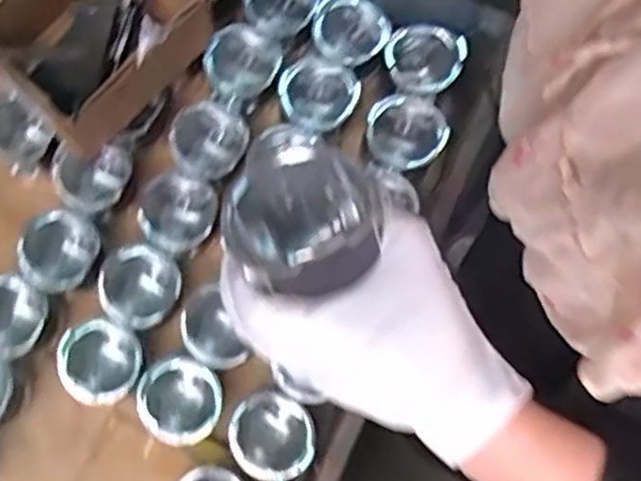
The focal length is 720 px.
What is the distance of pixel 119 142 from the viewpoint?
2.491 feet

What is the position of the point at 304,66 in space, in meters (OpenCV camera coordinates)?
(-0.020, -0.192, 0.806)

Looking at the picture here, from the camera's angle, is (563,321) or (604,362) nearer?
(604,362)

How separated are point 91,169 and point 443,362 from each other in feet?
1.83

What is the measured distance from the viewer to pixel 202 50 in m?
0.76

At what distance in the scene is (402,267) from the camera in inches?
14.34

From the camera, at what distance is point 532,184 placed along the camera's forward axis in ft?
1.08

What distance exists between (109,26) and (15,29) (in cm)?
9.3

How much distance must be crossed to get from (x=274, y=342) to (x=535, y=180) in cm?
14.8

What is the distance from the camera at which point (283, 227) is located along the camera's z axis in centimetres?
41.5

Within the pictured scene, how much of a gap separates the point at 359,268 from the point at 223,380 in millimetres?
413

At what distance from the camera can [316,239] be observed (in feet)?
1.38

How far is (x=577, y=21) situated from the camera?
0.29 meters

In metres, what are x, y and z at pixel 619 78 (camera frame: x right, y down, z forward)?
(0.102, -0.055, 0.261)

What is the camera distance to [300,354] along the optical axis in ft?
1.22

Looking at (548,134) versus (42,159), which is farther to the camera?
(42,159)

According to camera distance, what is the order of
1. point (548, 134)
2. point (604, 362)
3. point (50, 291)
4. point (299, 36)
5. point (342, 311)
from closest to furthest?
point (604, 362)
point (548, 134)
point (342, 311)
point (50, 291)
point (299, 36)

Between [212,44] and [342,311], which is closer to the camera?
[342,311]

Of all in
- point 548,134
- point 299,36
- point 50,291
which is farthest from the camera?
point 299,36

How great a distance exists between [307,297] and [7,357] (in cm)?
45.5

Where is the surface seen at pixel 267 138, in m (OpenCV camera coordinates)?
(-0.057, -0.107, 0.762)

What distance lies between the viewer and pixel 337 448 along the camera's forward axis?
26.73 inches
